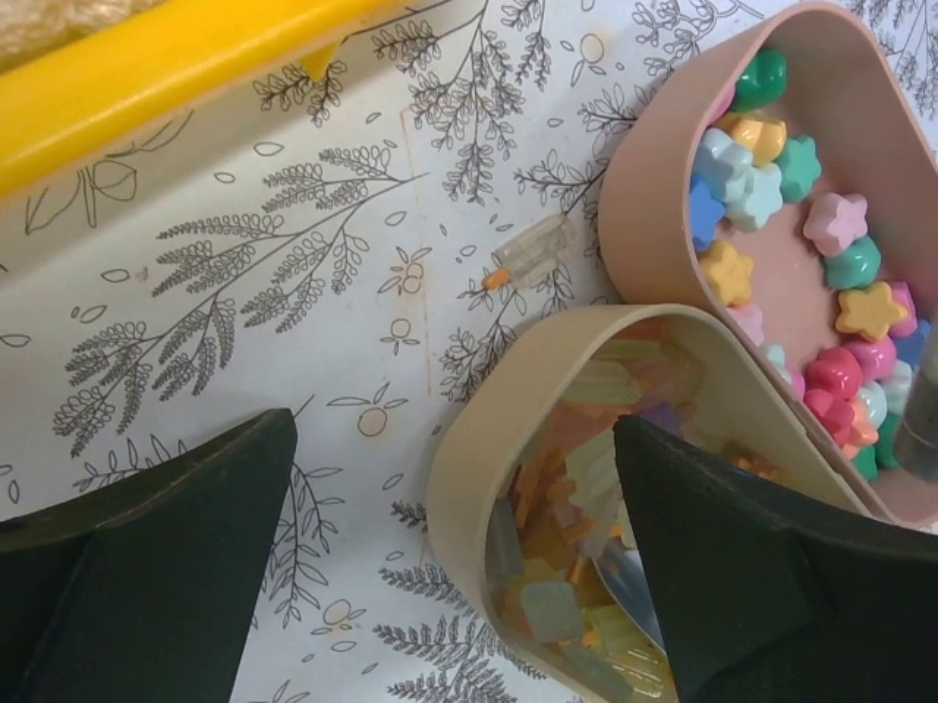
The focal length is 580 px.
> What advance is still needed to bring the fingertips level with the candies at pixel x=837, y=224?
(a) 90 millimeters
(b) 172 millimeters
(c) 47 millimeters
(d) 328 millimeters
(a) 90 millimeters
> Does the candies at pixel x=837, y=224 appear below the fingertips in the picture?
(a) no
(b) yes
(a) no
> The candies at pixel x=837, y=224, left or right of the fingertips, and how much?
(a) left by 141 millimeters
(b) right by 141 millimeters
(b) right by 141 millimeters
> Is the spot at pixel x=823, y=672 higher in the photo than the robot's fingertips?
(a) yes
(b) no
(b) no
